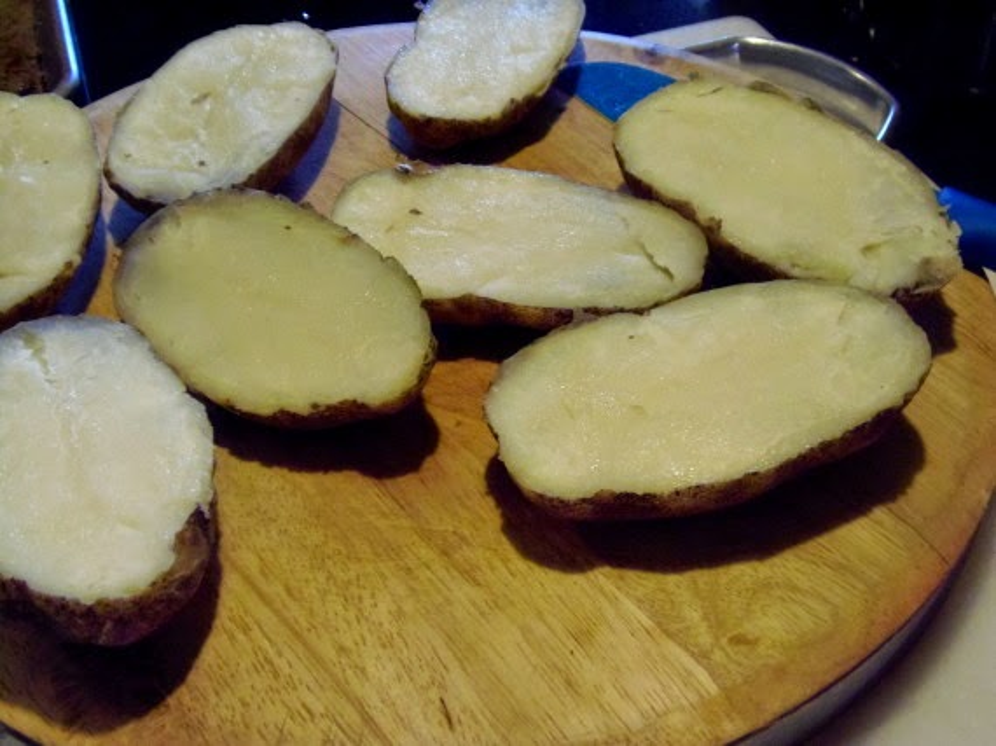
true length of the baked potato half at (703,399): 4.3 inches
object width the baked potato half at (703,399): 2.1 inches
measured depth of the baked potato half at (703,399): 15.9 inches
